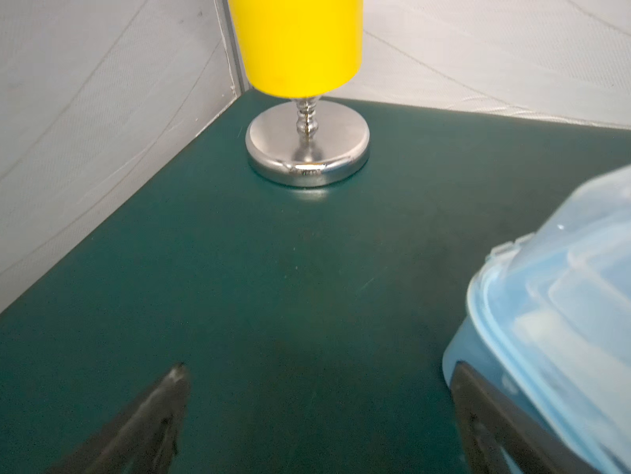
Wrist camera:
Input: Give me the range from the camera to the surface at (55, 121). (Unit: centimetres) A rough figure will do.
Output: 24 cm
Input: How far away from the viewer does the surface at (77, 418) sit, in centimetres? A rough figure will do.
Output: 16 cm
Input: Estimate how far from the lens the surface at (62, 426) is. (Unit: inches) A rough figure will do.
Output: 6 in
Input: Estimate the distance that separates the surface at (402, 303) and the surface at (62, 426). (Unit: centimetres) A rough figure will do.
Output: 21 cm
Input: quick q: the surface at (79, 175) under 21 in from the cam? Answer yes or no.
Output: yes
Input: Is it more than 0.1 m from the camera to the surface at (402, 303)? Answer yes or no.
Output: yes
